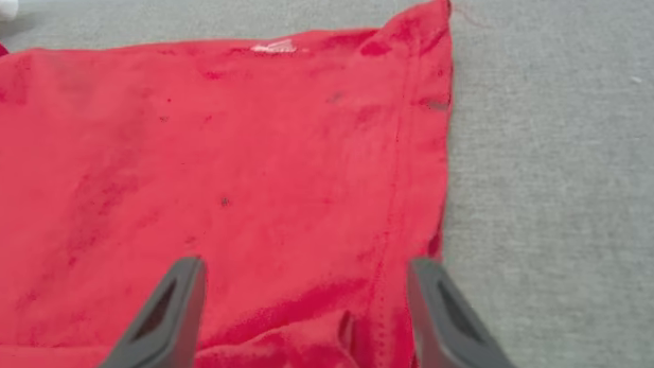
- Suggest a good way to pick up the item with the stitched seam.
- Pinch a raised fold or edge
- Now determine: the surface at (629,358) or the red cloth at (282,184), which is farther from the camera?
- It would be the red cloth at (282,184).
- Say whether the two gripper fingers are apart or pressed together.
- They are apart
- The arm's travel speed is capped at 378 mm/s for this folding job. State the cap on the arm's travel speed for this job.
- The arm's travel speed is capped at 378 mm/s.
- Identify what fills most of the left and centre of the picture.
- It is a red piece of cloth with some creases and marks.
